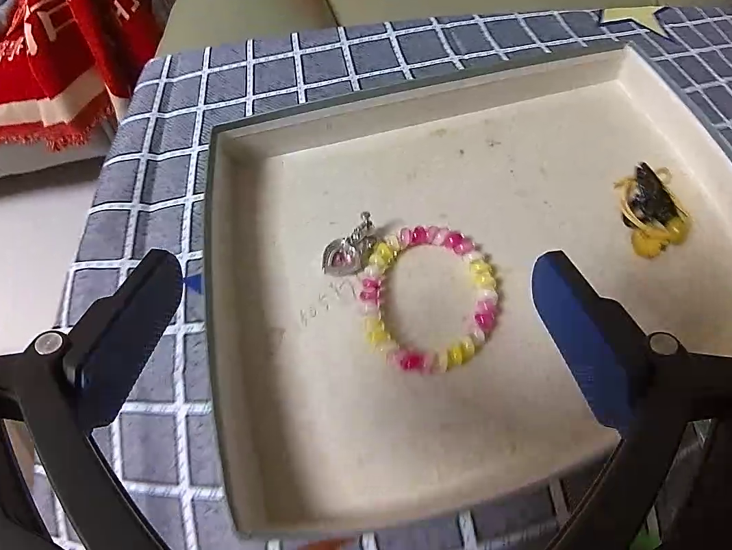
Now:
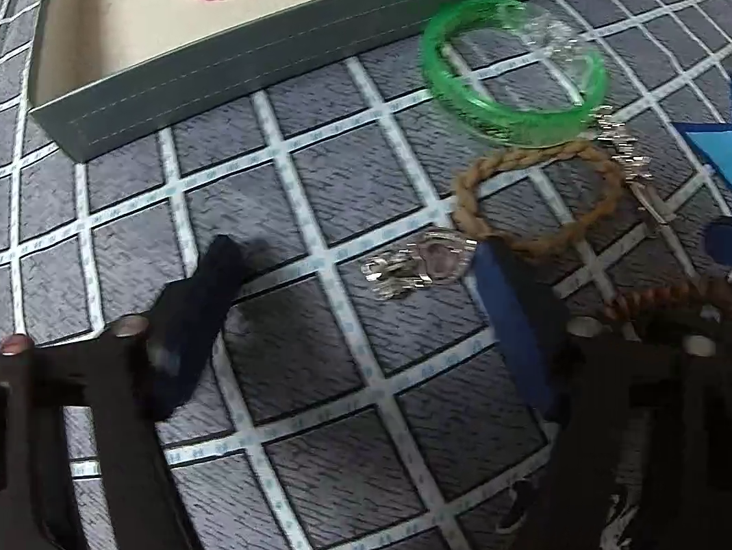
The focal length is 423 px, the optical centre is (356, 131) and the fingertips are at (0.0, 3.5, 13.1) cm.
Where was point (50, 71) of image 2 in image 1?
[236, 454]
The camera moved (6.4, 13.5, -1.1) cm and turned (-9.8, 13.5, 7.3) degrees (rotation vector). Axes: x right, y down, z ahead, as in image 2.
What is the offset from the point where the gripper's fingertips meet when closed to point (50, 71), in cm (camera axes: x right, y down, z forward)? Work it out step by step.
In image 1: (236, 454)
Lens distortion: too large to triangulate
Estimated depth ≈ 13.7 cm
Right of the camera ≈ -12.4 cm
Down from the camera ≈ -2.4 cm
Offset = (right, down, depth) - fingertips = (-12.4, -2.4, 13.7) - (0.0, 3.5, 13.1) = (-12.4, -5.9, 0.6) cm
Between the fingers? no
